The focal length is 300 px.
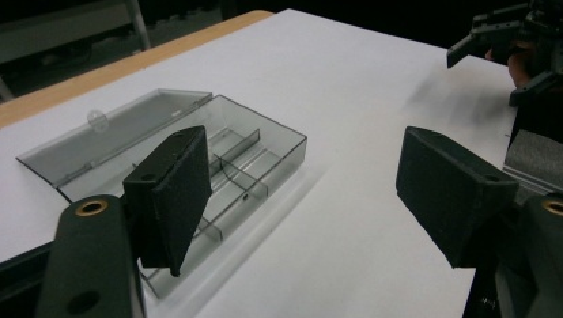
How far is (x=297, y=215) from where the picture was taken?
0.906 feet

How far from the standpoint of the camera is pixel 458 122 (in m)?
0.390

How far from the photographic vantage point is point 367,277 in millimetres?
234

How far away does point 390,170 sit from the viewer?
323 mm

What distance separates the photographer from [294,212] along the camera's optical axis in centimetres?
27.9

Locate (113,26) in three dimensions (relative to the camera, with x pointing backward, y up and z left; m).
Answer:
(-1.706, 0.770, 0.974)

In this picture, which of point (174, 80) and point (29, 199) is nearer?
point (29, 199)

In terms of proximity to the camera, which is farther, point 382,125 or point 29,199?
point 382,125

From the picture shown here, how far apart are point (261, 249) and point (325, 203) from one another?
0.256 ft

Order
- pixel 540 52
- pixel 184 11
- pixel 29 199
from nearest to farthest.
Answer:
pixel 29 199 < pixel 540 52 < pixel 184 11

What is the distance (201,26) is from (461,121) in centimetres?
240.2

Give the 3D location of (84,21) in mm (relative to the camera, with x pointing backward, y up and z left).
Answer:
(-1573, 740, 1052)

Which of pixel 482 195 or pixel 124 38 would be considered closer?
pixel 482 195

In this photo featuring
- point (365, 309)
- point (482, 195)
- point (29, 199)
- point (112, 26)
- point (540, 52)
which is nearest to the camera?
point (482, 195)

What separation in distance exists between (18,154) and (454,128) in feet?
1.710

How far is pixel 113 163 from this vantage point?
0.878 feet

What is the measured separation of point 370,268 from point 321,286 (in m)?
0.044

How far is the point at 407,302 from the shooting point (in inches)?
8.68

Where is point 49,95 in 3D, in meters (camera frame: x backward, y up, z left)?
(-0.441, 0.095, 0.348)

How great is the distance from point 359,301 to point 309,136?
196mm

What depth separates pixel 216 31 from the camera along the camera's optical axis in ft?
2.095

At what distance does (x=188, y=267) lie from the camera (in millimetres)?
229

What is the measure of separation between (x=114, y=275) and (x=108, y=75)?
1.746 ft
